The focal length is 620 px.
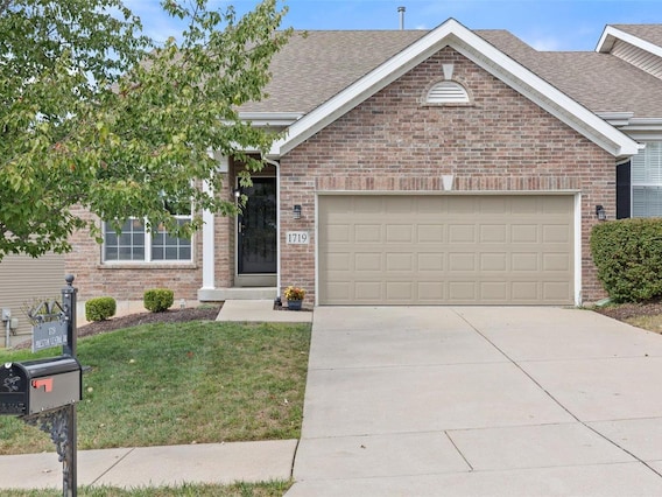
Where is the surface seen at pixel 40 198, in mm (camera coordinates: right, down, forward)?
(-2847, -485, 6019)

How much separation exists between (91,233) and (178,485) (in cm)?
381

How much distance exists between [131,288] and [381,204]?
5.59m

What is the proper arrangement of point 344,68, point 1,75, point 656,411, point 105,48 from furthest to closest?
point 344,68
point 105,48
point 1,75
point 656,411

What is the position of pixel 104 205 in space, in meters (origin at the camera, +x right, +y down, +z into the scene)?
(-2.43, -0.46, 6.60)

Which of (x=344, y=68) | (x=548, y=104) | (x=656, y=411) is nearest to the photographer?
(x=656, y=411)

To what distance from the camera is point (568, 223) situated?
40.4 feet

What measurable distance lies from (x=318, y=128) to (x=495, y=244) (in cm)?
414

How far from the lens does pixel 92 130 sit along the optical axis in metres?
6.26

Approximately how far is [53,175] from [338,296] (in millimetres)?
7168

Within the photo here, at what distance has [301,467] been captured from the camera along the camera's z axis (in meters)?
4.68

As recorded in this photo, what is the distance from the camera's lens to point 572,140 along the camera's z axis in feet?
39.8

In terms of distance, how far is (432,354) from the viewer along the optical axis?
8.29m

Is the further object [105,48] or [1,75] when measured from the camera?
[105,48]

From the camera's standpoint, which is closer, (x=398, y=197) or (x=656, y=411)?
(x=656, y=411)

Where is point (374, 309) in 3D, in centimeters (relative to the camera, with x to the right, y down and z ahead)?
(83, 117, 1190)

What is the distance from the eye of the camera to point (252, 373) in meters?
7.36

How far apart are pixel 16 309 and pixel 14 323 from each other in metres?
0.60

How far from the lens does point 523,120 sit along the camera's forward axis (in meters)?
12.1

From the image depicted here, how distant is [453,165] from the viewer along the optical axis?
12190mm

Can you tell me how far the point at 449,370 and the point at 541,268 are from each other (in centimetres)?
568

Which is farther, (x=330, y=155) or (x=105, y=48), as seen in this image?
(x=330, y=155)

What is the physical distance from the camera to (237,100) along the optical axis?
281 inches
